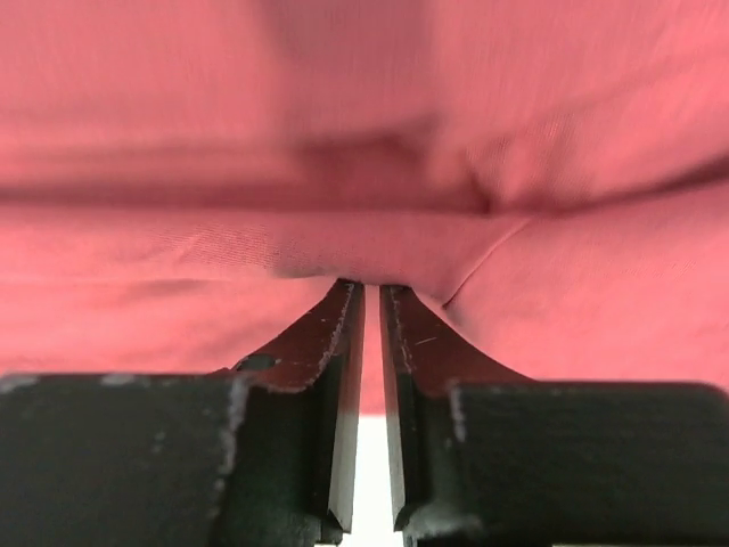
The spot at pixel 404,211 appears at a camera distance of 16.4 cm.
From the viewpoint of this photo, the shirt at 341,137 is 14.7 cm away.
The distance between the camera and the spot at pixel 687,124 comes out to 13.6 cm.
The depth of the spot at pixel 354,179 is 15.8 cm.
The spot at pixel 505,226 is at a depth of 16.5 cm.
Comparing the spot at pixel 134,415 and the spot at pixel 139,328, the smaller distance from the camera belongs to the spot at pixel 134,415.
